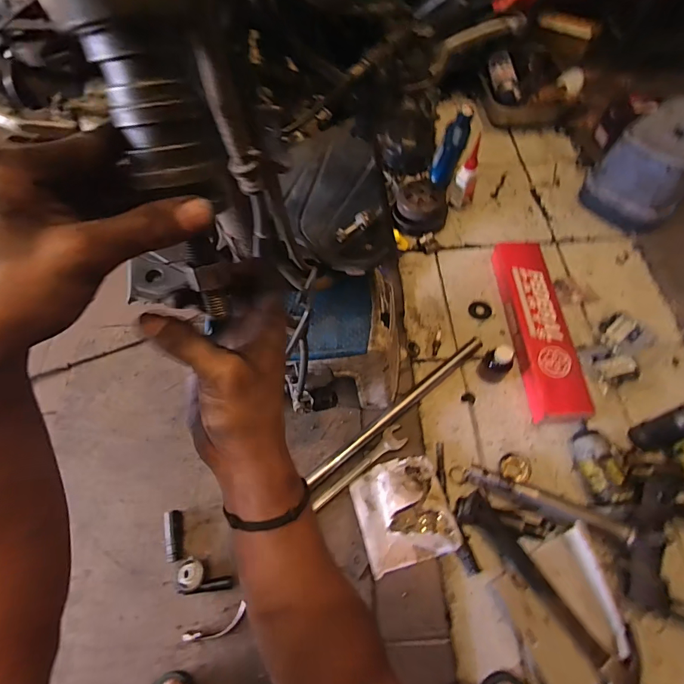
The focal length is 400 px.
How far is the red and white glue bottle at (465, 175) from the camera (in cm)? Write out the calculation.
Edge pixels: (479, 132), (464, 207)
Actual size ≈ 19.1 cm
Apparent size = √((479 - 464)² + (207 - 132)²) = 76 px
Depth = focal length × actual size / apparent size = 400 × 19.1 / 76 = 100.5 cm
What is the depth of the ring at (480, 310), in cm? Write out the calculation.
Edge pixels: (467, 310), (492, 310)
Actual size ≈ 5.6 cm
Apparent size = 492 - 467 = 25 px
Depth = focal length × actual size / apparent size = 400 × 5.6 / 25 = 89.6 cm
